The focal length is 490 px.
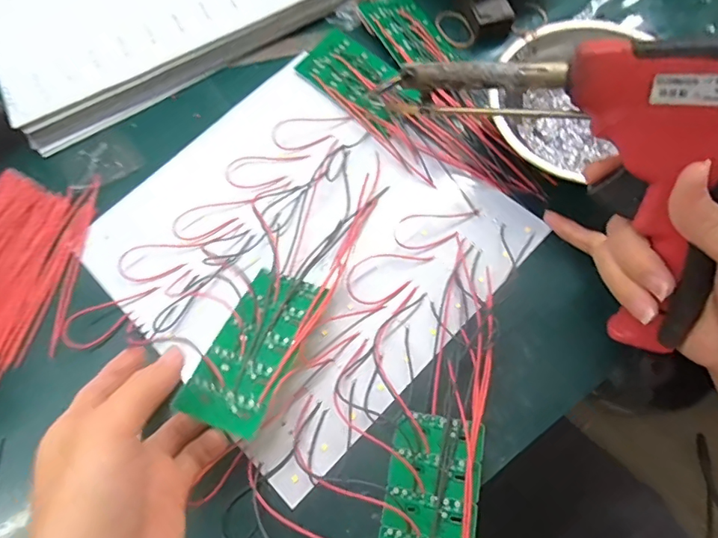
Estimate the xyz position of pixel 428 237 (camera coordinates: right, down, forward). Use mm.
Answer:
(46, -21, 319)

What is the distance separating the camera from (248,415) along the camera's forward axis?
0.25m

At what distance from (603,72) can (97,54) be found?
35.9 cm

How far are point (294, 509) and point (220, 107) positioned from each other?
11.33 inches

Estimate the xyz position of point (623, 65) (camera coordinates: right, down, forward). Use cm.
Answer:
(11.5, -8.9, 21.3)

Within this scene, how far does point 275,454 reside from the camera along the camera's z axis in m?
0.28

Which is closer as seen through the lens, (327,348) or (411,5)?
(327,348)

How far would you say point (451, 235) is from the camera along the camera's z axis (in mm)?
319

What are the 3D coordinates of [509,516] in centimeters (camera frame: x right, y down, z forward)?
(11.8, 19.4, 38.2)

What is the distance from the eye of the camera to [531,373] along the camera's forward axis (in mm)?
285

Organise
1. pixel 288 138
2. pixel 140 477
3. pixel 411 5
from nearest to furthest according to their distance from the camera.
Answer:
pixel 140 477, pixel 288 138, pixel 411 5

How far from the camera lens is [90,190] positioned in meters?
0.35

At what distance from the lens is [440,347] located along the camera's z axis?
285 mm

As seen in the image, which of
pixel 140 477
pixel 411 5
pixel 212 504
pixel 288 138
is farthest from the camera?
pixel 411 5

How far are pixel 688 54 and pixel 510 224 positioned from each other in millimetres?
136

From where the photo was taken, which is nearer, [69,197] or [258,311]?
[258,311]

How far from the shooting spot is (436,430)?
271mm

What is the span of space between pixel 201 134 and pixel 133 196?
69mm

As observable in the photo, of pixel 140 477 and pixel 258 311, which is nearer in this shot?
pixel 140 477

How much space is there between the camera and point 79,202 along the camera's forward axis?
0.35 m

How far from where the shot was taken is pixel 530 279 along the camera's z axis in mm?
297

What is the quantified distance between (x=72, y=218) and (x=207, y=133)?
0.11 meters

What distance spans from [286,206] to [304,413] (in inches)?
5.49
